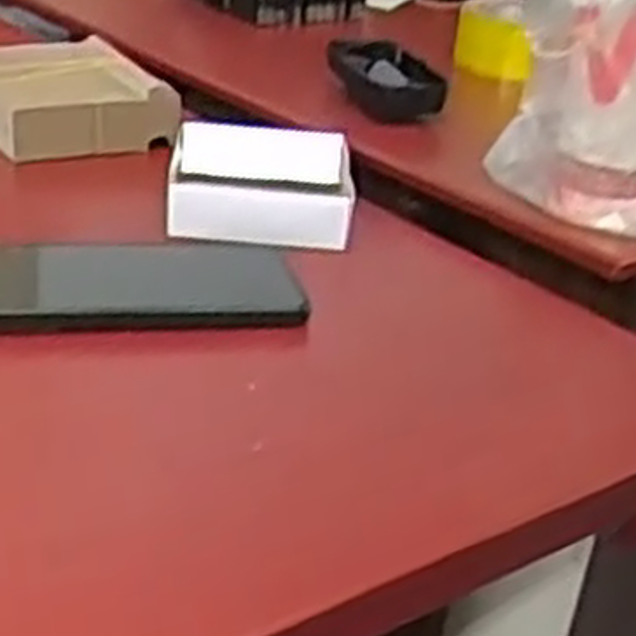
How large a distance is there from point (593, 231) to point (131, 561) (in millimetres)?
343

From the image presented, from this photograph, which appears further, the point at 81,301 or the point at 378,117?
the point at 378,117

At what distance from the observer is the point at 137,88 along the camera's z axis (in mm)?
808

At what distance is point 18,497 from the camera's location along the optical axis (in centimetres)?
47.8

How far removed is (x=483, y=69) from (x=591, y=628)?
0.636 meters

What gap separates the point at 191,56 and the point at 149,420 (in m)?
0.684

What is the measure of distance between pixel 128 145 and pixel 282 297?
221 millimetres

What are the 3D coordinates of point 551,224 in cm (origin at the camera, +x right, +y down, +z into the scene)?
(12.5, -5.0, 73.0)

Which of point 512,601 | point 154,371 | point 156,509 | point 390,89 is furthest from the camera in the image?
point 390,89

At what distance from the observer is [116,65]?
0.842m

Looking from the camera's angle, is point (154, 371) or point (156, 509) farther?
point (154, 371)

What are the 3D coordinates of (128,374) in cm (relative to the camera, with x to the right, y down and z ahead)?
(-7.9, 2.4, 55.7)

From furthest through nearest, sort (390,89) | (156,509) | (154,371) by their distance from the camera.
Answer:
1. (390,89)
2. (154,371)
3. (156,509)

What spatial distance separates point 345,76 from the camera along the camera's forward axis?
0.858 m

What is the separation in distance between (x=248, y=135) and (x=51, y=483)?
1.130 ft

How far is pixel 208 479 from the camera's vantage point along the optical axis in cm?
50.2

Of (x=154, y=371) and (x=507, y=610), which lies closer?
(x=154, y=371)

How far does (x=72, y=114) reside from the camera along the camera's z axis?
78.7cm

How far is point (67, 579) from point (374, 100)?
469 millimetres

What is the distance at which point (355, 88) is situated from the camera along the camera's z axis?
85.1 cm

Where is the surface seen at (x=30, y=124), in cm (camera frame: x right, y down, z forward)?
(-16.6, -11.1, 77.9)

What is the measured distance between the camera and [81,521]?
47.2 cm

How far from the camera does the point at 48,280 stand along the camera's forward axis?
2.060 feet
